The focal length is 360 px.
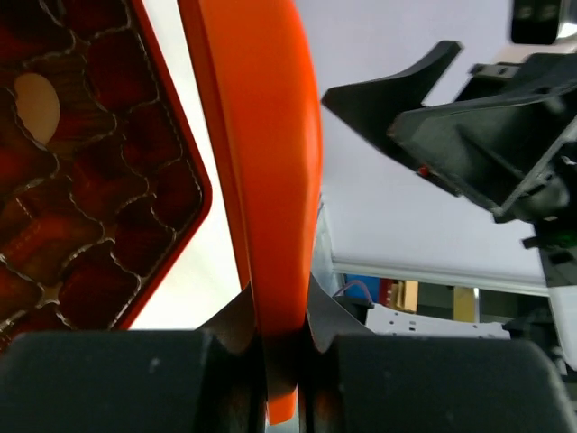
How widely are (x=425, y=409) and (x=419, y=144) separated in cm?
17.3

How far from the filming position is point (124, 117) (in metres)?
0.22

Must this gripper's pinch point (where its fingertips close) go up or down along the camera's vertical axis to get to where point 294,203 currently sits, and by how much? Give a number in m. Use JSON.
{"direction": "up", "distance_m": 0.021}

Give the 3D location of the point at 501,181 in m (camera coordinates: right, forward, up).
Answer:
(0.122, 0.202, 0.021)

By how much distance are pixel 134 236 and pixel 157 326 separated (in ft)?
0.38

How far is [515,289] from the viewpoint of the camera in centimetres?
73.5

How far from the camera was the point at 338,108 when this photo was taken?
0.26m

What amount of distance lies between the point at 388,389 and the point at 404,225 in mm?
782

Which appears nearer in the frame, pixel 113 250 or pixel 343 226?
pixel 113 250

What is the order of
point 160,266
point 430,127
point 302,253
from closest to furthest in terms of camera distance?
1. point 302,253
2. point 430,127
3. point 160,266

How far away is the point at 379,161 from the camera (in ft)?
2.31

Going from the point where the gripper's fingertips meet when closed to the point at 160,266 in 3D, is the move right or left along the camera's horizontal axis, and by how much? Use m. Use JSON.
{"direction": "left", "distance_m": 0.082}

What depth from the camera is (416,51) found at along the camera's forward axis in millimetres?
530

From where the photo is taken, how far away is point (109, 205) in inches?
8.20

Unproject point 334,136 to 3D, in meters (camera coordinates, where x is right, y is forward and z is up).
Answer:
(0.086, 0.684, 0.158)

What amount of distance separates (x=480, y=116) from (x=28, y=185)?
0.742 ft

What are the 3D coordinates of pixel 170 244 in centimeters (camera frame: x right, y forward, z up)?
(-8.2, 24.5, -1.8)

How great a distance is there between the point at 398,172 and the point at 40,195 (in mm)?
632

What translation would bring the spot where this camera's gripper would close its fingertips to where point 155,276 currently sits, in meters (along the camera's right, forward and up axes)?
(-0.083, 0.079, -0.019)

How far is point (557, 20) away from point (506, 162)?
0.12 meters

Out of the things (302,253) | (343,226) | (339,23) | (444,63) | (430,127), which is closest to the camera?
(302,253)

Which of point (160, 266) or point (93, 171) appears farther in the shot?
point (160, 266)

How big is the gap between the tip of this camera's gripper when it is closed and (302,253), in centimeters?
8.3

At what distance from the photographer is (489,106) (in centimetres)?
18.4

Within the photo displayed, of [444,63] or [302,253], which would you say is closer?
[302,253]

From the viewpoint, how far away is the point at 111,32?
19.3 cm

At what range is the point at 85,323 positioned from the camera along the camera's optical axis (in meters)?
0.19
